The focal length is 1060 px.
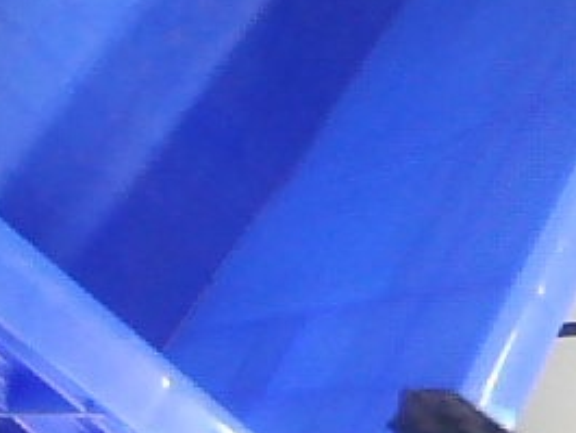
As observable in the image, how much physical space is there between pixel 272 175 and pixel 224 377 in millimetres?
107

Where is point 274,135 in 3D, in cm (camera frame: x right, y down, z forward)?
(-0.5, -3.0, 40.4)

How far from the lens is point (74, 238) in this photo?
0.354 m

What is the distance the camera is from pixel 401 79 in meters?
0.389

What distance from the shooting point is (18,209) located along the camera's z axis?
34.4 cm

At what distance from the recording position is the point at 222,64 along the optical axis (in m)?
0.398

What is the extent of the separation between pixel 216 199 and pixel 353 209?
6.8 centimetres

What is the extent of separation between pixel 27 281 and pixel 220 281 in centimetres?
19.9

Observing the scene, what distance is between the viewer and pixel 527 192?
268 millimetres

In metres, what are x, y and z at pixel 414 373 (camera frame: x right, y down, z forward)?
(0.028, 0.035, 0.246)

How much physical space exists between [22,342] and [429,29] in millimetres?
265

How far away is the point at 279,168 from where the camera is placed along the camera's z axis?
0.402m

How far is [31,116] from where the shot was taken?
1.156 ft

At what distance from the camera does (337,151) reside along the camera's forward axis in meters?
0.383

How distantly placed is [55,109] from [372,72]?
0.127 meters

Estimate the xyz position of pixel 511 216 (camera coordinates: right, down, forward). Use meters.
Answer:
(0.052, 0.000, 0.265)

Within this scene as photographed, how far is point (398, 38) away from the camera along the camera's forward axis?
42.6cm

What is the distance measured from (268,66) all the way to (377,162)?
80 millimetres
